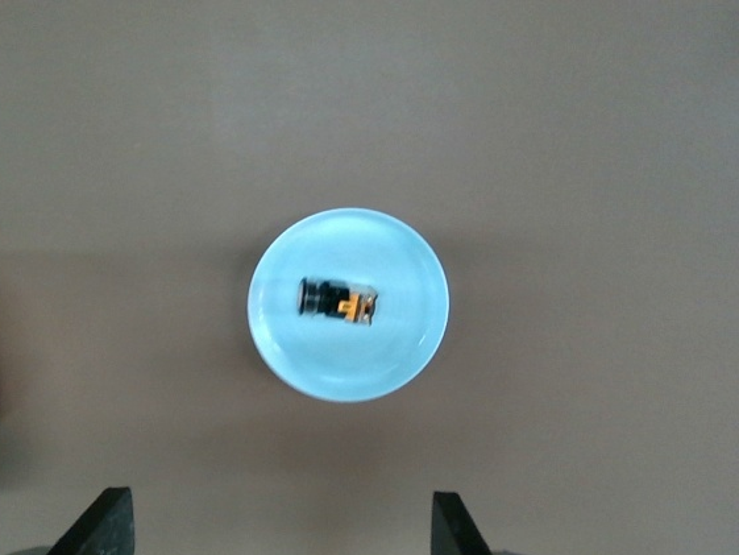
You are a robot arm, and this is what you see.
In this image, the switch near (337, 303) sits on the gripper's right.
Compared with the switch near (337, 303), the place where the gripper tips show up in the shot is lower.
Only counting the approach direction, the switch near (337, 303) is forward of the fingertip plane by 30.0 cm.
